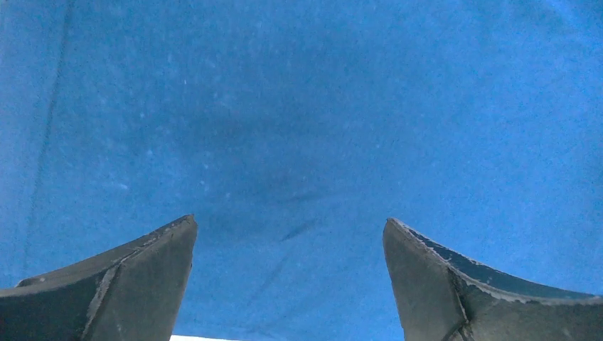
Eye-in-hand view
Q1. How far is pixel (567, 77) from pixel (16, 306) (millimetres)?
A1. approx. 339 millimeters

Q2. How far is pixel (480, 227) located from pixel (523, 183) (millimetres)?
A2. approx. 54 millimeters

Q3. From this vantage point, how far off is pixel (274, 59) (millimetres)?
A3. approx. 189 millimeters

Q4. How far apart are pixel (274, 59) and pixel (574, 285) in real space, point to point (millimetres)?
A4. approx. 402 millimeters

